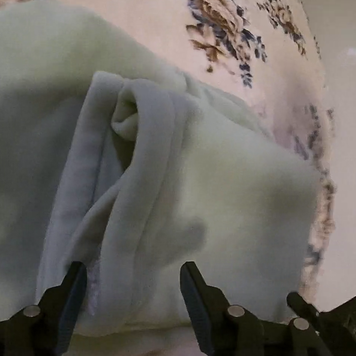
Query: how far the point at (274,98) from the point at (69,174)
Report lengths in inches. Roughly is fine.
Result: 14
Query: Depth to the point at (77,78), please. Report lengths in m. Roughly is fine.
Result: 0.13
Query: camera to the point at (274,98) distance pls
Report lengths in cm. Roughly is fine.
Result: 35
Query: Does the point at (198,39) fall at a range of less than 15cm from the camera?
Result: No.
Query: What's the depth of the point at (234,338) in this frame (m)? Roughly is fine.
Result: 0.06
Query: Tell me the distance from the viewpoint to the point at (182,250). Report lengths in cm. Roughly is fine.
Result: 15
